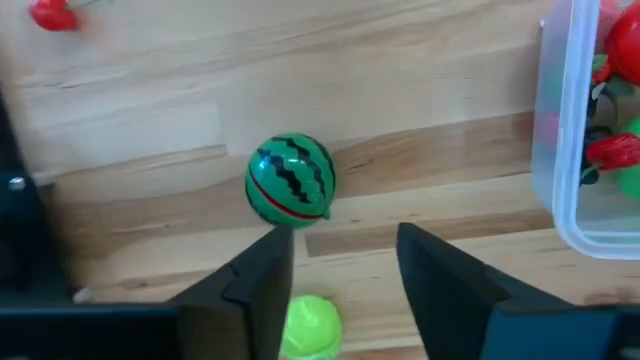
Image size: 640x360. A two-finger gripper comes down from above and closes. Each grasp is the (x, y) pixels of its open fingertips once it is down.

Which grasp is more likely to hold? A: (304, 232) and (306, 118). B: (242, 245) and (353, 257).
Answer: A

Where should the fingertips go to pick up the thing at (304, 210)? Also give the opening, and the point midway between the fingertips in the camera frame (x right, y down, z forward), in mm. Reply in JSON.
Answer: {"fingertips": [[251, 134], [337, 217]], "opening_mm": 84, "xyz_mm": [-19, -5, 231]}

